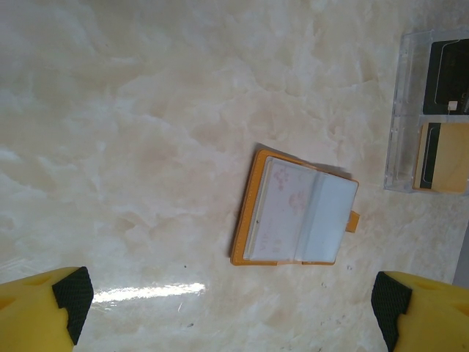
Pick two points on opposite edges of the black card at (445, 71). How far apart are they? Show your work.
Actual size ≈ 8.7 cm
Edges: (445, 41), (445, 114)
Size in the image = 114 − 41 = 73 px
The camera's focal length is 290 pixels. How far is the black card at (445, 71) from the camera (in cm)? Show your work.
Depth = focal length × actual size / size in the image = 290 × 8.7 / 73 = 34.6 cm
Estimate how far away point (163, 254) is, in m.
0.22
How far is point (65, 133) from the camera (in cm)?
17.0
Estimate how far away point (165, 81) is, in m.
0.20
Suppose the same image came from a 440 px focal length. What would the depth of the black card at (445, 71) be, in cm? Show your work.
Depth = focal length × actual size / size in the image = 440 × 8.7 / 73 = 52.4 cm
